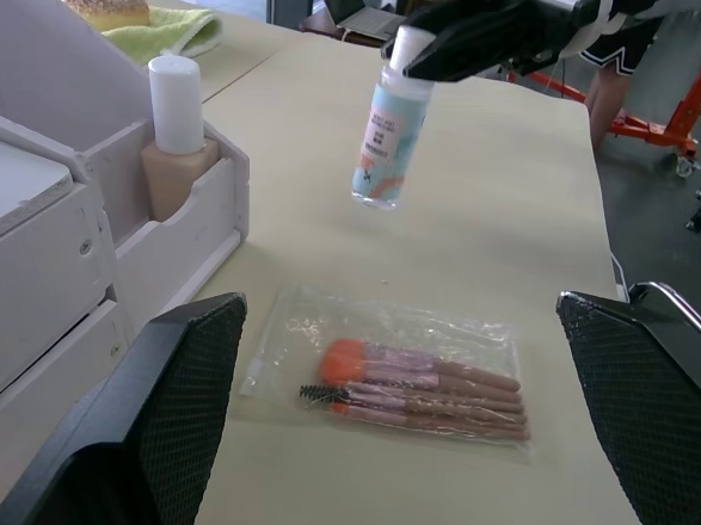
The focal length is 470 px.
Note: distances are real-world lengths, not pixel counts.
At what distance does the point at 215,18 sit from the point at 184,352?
584mm

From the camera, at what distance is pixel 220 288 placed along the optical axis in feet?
0.95

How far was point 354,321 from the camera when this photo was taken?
283 millimetres

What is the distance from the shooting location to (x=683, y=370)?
0.07 metres

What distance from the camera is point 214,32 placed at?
0.55 metres

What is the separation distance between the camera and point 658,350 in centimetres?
6.9

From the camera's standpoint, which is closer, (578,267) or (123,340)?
(123,340)

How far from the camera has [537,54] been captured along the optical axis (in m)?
0.26

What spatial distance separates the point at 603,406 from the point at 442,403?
16.6cm

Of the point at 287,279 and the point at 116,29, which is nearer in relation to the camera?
the point at 287,279

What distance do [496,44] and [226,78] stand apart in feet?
1.17

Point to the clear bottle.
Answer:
[387,136]

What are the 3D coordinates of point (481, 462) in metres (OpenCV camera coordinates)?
(0.063, 0.097, 0.227)

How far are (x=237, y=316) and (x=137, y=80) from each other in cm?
21.4

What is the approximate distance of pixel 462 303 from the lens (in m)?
0.30

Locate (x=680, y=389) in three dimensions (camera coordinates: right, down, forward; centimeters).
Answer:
(4.6, 1.8, 6.5)

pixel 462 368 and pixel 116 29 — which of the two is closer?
pixel 462 368

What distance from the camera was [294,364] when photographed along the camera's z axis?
25.6 cm
